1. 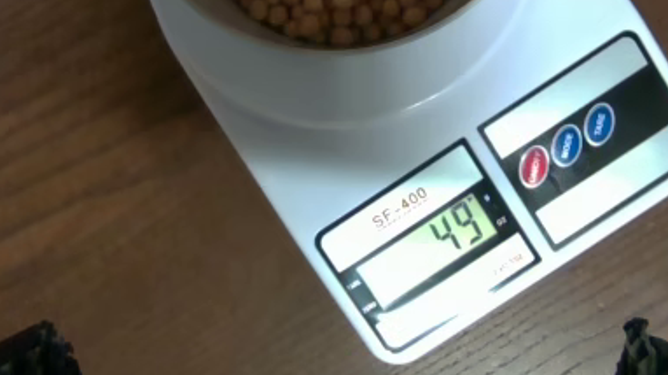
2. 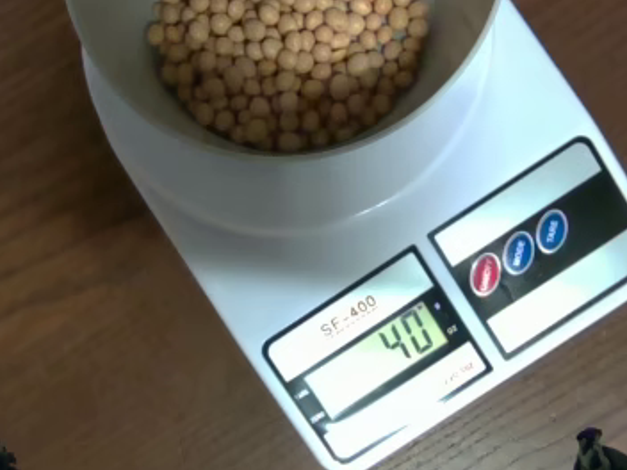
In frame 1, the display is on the right.
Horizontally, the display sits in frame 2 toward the right.
